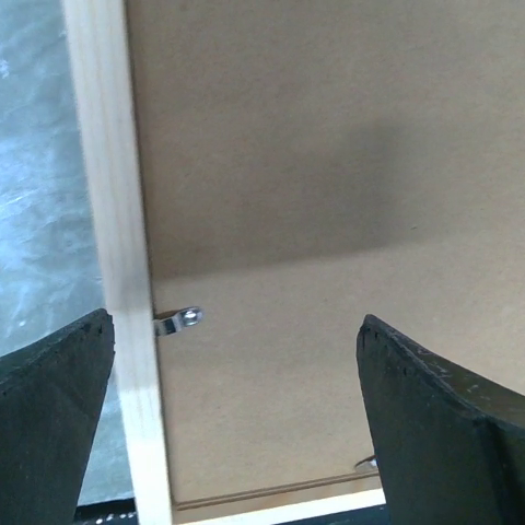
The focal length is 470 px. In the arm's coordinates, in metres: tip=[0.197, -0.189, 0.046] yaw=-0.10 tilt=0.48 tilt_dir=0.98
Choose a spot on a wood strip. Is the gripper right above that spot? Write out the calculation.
Wood strip: at (96, 21)
Where the gripper would land: (215, 265)
Gap right in the image ≈ -0.032 m
Gap up in the image ≈ 0.084 m
Image right, in the arm's axes = (cos(yaw), sin(yaw)) = (cos(-0.10), sin(-0.10)) = (0.995, -0.100)
Image up, in the arm's axes = (-sin(yaw), cos(yaw)) = (0.100, 0.995)
Move = gap right · image right + gap up · image up = -0.032 · (0.995, -0.100) + 0.084 · (0.100, 0.995) = (-0.023, 0.087) m
New position = tip + move = (0.197, -0.189) + (-0.023, 0.087) = (0.174, -0.102) m
Distance to move = √((-0.023)² + 0.087²) = 0.090 m
Lined up (within 0.02 m)? 0.090 ≥ 0.02, so no
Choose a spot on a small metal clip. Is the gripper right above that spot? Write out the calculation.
Small metal clip: at (179, 322)
Where the gripper would land: (215, 265)
Gap right in the image ≈ -0.015 m
Gap up in the image ≈ -0.024 m
Image right, in the arm's axes = (cos(yaw), sin(yaw)) = (cos(-0.10), sin(-0.10)) = (0.995, -0.100)
Image up, in the arm's axes = (-sin(yaw), cos(yaw)) = (0.100, 0.995)
Move = gap right · image right + gap up · image up = -0.015 · (0.995, -0.100) + (-0.024) · (0.100, 0.995) = (-0.017, -0.022) m
New position = tip + move = (0.197, -0.189) + (-0.017, -0.022) = (0.180, -0.211) m
Distance to move = √((-0.017)² + (-0.022)²) = 0.028 m
Lined up (within 0.02 m)? 0.028 ≥ 0.02, so no
